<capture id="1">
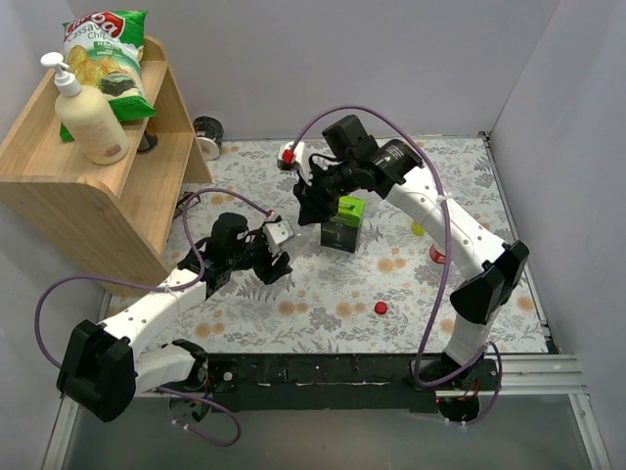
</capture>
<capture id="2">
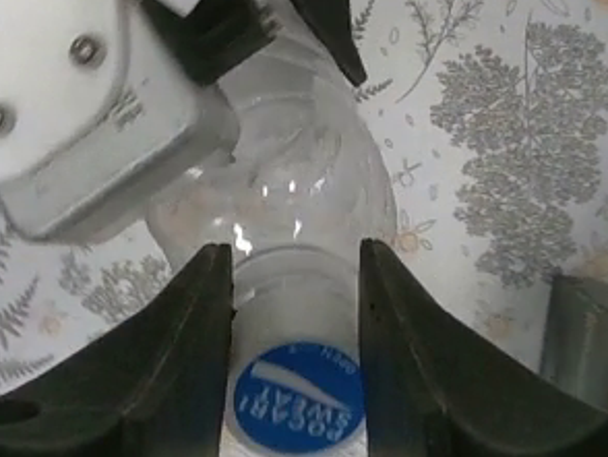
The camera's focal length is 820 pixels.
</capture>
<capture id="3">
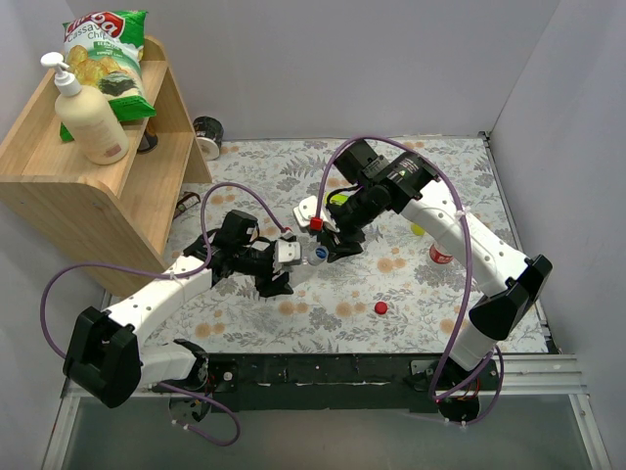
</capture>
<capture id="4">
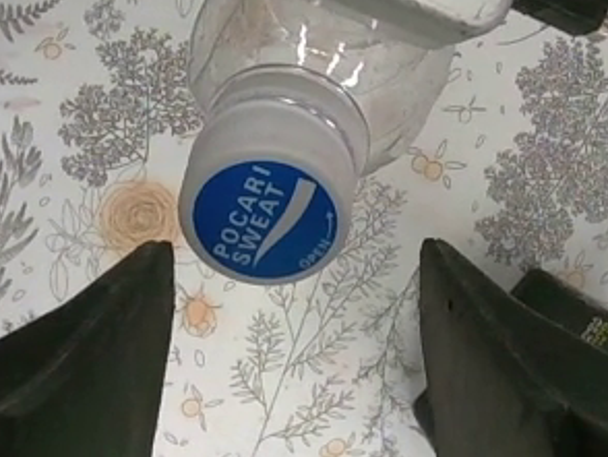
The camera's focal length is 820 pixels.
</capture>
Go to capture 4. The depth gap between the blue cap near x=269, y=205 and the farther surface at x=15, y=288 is 26.1 centimetres.
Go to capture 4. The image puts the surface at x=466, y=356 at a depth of 10.6 centimetres.
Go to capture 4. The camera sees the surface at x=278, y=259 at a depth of 14.2 centimetres.
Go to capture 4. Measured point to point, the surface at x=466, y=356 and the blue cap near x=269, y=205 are 4.4 centimetres apart.
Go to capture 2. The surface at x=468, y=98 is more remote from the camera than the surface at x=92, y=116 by 26.8 centimetres.
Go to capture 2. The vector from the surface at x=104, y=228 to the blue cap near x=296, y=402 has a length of 4.8 centimetres.
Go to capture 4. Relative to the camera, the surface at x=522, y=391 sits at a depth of 8.3 centimetres.
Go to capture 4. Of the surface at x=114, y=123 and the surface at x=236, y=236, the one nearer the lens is the surface at x=236, y=236.
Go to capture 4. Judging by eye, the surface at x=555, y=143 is 41.1 centimetres from the camera.
